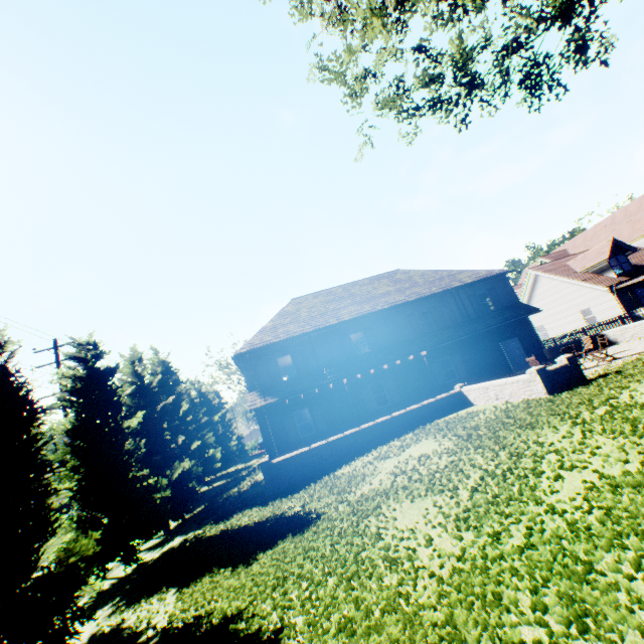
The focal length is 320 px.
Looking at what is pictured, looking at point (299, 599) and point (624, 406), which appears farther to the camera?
point (624, 406)

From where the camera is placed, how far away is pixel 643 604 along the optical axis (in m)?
2.66

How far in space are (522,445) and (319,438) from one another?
13.2 m

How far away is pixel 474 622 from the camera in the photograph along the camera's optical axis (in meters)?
3.24

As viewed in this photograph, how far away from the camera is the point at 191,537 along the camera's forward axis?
14141 mm

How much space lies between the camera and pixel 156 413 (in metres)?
20.2

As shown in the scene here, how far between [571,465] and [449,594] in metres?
3.33

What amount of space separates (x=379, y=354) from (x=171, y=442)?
13850 millimetres

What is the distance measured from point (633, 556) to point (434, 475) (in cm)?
485

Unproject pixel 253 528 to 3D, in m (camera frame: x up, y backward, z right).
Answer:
(-7.03, -10.95, -2.34)

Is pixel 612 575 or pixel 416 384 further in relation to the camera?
pixel 416 384

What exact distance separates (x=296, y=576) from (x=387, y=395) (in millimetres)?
14920

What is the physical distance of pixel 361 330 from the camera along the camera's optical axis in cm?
2147

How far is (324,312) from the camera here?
23109mm

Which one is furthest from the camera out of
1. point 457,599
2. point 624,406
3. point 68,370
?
point 68,370

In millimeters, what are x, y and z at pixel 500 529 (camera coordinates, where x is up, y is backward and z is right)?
(-2957, -4582, 2542)

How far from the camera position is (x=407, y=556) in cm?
504

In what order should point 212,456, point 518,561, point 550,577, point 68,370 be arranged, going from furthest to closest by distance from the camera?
point 212,456 > point 68,370 > point 518,561 > point 550,577

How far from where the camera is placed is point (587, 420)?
7.33m

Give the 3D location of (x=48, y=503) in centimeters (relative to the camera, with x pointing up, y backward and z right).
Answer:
(-500, -886, -752)

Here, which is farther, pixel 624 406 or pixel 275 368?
pixel 275 368

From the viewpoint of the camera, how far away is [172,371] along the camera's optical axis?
25.9 metres

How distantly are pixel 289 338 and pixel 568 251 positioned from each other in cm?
4025
